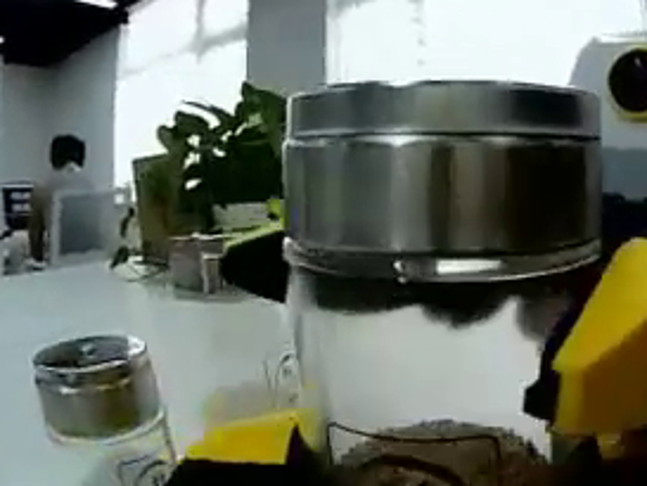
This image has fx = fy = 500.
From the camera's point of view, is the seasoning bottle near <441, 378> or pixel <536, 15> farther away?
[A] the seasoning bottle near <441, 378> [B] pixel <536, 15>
B
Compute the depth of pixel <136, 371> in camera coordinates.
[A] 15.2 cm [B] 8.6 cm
A
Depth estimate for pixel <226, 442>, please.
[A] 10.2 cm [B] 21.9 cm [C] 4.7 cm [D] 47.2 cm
A
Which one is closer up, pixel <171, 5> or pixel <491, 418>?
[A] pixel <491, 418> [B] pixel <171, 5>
A
